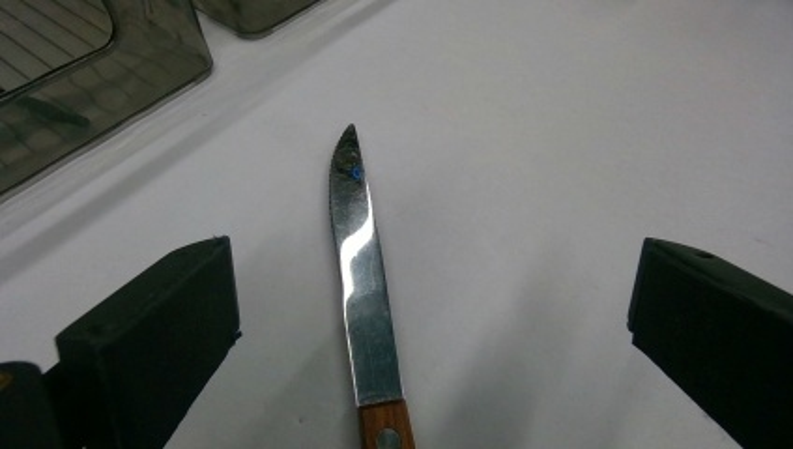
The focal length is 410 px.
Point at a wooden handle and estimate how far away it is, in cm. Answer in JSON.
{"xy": [384, 416], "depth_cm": 11.1}
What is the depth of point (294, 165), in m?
0.162
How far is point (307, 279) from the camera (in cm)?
13.5
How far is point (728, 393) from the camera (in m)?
0.064
